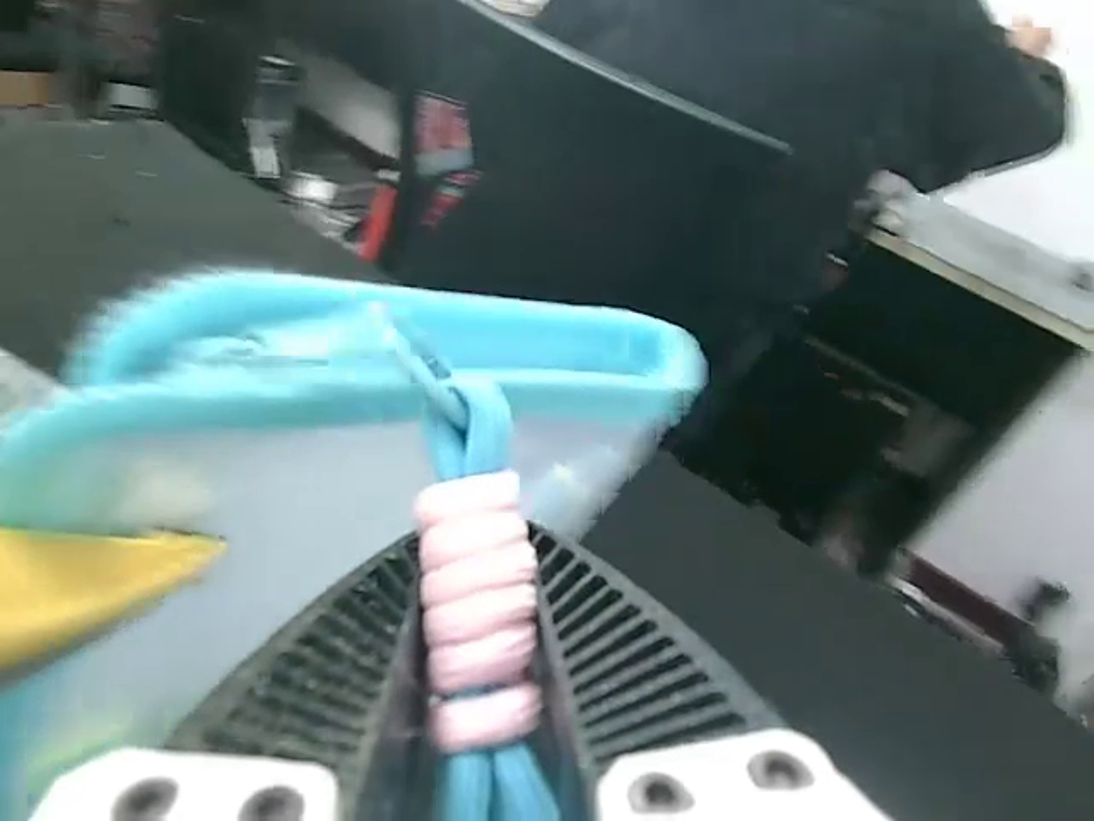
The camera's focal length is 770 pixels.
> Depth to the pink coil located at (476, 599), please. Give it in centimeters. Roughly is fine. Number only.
11
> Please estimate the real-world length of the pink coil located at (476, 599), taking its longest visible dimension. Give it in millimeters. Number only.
38
